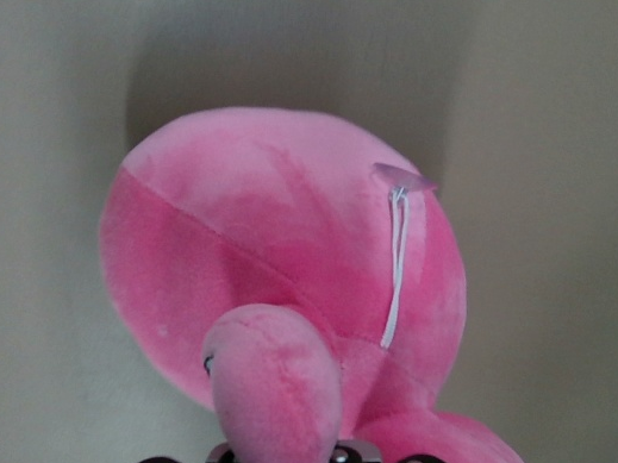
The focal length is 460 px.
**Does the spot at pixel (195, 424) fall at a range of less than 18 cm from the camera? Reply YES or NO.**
NO

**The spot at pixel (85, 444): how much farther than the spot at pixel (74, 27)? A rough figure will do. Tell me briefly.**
Roughly 10 cm farther from the camera.

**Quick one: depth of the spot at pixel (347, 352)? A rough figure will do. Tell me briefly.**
The depth is 18 cm.

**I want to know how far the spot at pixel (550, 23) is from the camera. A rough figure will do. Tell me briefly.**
27 cm.

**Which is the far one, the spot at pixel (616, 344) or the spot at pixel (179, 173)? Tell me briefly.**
Farther: the spot at pixel (616, 344)

